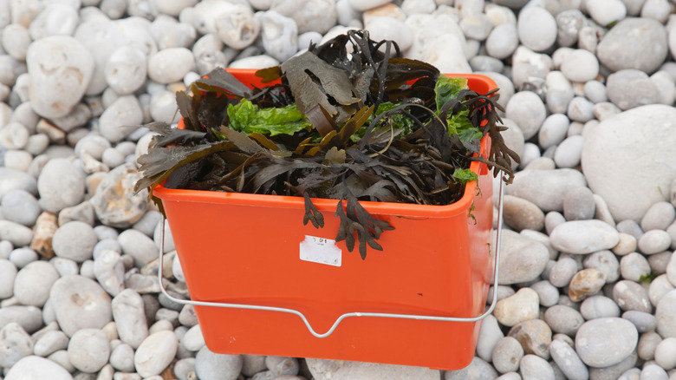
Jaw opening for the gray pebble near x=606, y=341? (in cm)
7.2
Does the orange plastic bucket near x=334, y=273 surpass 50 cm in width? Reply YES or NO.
NO
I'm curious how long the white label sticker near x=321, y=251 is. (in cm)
4.1
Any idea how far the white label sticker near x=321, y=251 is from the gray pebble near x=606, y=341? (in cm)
37.5
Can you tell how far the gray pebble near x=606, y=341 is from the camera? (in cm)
104.6
